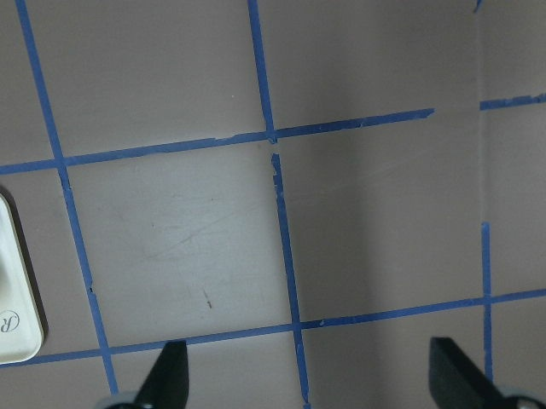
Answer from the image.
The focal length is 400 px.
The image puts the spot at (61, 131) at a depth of 44 centimetres.
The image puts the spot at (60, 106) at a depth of 43 centimetres.
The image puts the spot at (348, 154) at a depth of 45 centimetres.
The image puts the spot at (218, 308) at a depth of 49 centimetres.
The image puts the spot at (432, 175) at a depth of 46 centimetres.
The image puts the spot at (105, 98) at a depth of 43 centimetres.
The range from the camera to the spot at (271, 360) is 51 centimetres.
